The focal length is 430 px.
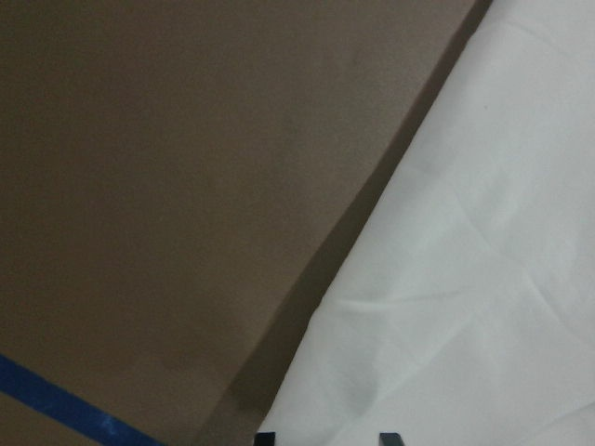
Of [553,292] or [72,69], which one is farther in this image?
[553,292]

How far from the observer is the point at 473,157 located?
0.648 feet

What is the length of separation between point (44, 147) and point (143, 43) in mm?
48

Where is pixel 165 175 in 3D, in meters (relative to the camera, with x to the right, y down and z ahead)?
(-0.047, -0.018, 0.155)

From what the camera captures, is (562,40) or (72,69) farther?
(562,40)

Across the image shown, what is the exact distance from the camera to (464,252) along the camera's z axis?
0.199 m

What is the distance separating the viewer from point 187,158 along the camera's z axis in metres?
0.157

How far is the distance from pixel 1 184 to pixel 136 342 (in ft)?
0.224

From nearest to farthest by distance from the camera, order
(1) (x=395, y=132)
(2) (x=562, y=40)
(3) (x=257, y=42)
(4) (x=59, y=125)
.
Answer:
1. (4) (x=59, y=125)
2. (3) (x=257, y=42)
3. (1) (x=395, y=132)
4. (2) (x=562, y=40)

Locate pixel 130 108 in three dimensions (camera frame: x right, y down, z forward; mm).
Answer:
(-57, -40, 148)

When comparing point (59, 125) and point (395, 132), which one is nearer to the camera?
point (59, 125)

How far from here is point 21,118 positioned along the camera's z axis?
13.7cm

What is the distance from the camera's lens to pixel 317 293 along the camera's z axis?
0.593 feet

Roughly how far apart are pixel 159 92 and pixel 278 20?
2.11 inches

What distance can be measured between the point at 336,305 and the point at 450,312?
0.187 feet

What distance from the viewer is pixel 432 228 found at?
0.629ft

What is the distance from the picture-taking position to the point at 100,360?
151 mm

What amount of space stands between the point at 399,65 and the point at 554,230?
11.9 cm

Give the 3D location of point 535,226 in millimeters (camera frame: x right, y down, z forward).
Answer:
(119, 0, 216)

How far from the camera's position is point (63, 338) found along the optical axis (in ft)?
0.480

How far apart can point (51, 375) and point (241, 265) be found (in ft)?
0.243

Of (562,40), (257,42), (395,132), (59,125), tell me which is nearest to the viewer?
(59,125)

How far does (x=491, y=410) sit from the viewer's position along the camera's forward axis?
21.1cm
